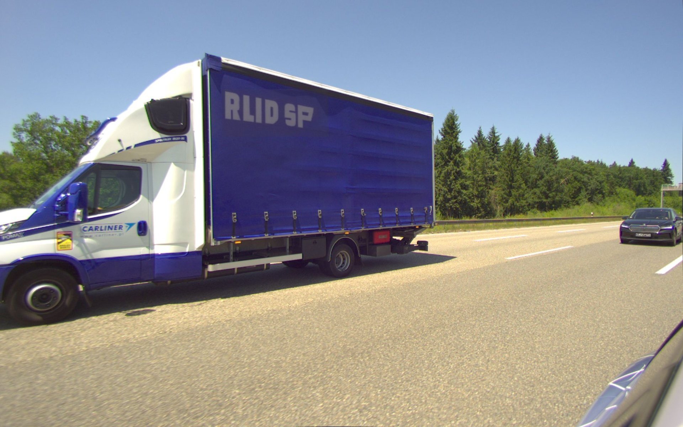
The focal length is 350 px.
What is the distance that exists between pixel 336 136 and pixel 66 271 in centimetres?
507

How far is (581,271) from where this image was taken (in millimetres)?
8544

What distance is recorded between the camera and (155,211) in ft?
17.9

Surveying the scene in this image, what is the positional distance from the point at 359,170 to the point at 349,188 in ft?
1.55

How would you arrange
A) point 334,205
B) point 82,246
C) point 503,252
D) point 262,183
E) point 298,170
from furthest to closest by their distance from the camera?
point 503,252
point 334,205
point 298,170
point 262,183
point 82,246

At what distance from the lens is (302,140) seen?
269 inches

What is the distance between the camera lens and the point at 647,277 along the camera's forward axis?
7857 millimetres

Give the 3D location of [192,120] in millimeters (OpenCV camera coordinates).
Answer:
(-2348, -1391, 5732)

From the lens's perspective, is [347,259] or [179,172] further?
[347,259]

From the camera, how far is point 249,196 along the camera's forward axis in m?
6.09

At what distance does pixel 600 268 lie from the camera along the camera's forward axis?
896cm

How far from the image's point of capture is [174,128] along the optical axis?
5564 millimetres

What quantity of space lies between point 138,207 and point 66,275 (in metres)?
1.24

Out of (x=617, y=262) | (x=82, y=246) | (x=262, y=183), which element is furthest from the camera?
(x=617, y=262)

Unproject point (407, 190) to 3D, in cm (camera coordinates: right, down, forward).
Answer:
(180, -46, 897)

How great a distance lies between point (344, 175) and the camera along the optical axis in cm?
759

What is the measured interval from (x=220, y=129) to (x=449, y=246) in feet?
35.4

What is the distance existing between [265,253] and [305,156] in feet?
6.54

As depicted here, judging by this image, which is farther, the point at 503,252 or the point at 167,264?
the point at 503,252

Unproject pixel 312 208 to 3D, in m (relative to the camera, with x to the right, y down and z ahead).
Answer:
(-0.48, -0.01, 7.02)

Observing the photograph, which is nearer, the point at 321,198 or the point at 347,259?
the point at 321,198

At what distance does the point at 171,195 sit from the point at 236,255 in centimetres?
178

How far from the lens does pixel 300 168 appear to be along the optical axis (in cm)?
680
